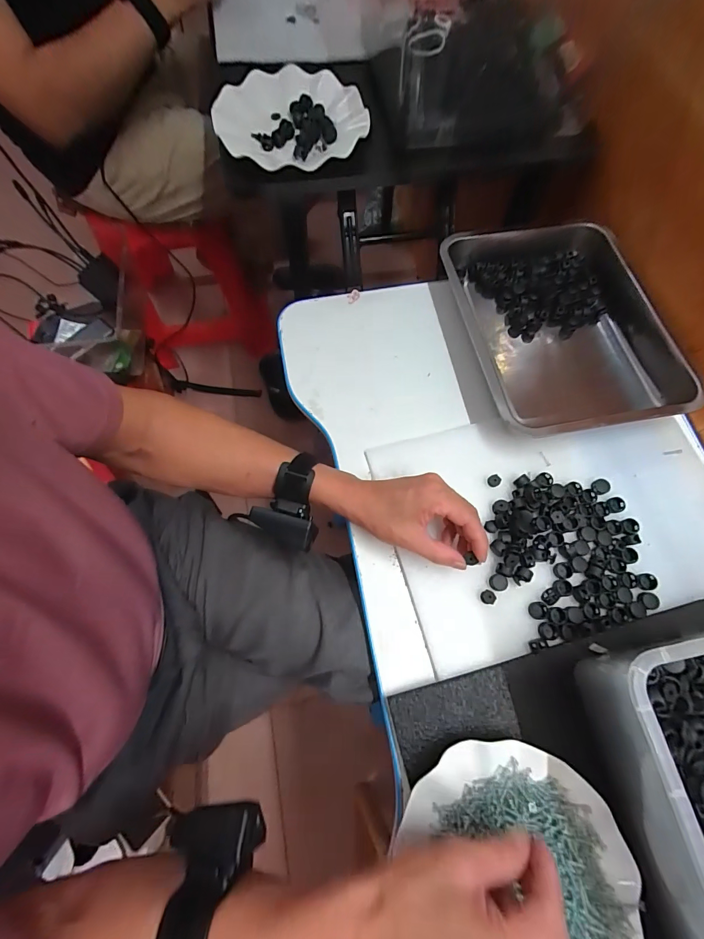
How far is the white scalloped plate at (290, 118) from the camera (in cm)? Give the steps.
Opposite edges: (211, 118), (370, 118)
Physical size ≈ 19.9 cm
Size in the image = 370 - 211 = 159 px
Focal length ≈ 390 px
Distance = focal length · physical size / size in the image = 390 · 19.9 / 159 = 48.8 cm
